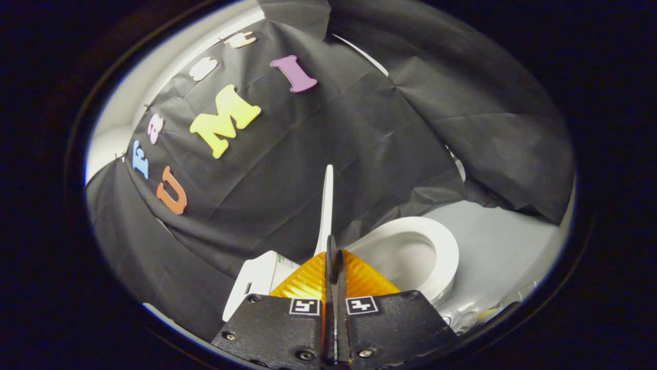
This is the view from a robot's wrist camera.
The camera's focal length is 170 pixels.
Could you estimate how far pixel [213, 132] is from the camera? 751 millimetres
For this image, determine the depth of pixel [382, 165]. 1025 millimetres
Tell me if pixel [351, 226] is farther away than pixel [289, 69]. yes
